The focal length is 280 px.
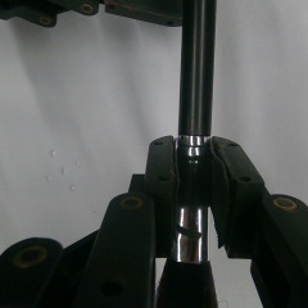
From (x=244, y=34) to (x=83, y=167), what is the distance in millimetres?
114

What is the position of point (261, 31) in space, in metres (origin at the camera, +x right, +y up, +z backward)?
(0.057, 0.065, -0.145)

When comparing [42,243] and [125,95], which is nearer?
[42,243]

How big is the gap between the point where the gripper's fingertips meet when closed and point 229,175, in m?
0.035

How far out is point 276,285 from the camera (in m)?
0.061

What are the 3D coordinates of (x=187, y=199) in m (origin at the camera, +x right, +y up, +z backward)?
(0.011, -0.015, -0.089)

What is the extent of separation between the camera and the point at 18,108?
0.516 feet

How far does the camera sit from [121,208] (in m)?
0.070

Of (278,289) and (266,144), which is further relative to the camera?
(266,144)

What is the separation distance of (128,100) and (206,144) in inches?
2.97

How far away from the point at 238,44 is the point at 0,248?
178 millimetres

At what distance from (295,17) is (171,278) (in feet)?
0.471

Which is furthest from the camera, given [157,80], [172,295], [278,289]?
[157,80]

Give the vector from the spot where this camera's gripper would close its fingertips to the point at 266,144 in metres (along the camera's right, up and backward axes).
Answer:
(0.047, 0.012, -0.040)

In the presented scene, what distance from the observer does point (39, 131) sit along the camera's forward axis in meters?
0.158

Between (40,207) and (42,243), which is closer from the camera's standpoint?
(42,243)

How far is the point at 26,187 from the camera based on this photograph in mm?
163

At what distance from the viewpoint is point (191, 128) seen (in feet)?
0.287

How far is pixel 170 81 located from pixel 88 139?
55 mm

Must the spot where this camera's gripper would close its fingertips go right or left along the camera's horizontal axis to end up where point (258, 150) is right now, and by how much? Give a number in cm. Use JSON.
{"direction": "right", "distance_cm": 4.3}

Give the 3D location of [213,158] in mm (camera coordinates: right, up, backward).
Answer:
(19, -1, -89)

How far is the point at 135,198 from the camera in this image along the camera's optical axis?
0.244 feet

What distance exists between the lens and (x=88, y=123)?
156 millimetres

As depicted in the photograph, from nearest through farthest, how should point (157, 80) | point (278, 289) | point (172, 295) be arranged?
point (278, 289) < point (172, 295) < point (157, 80)

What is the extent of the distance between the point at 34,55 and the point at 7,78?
0.064 feet

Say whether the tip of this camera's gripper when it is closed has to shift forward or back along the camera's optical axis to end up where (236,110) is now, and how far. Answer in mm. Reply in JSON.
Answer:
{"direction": "forward", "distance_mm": 39}

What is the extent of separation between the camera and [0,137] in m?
0.160
